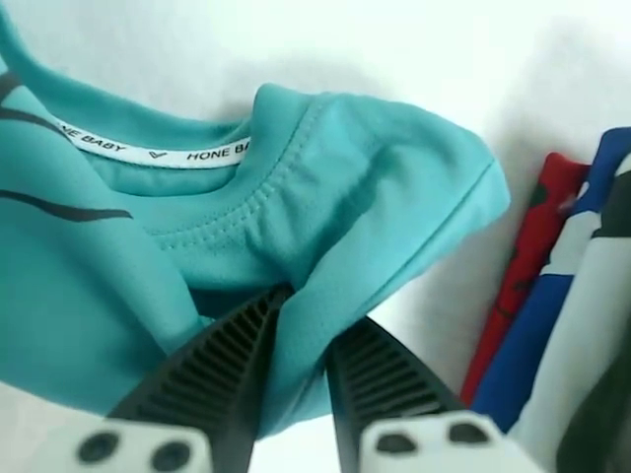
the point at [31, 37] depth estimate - 14cm
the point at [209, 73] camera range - 15cm
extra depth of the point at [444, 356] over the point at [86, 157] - 3cm
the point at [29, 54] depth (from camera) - 13cm
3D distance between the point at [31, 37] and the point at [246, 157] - 8cm
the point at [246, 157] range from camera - 14cm
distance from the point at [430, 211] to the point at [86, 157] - 10cm
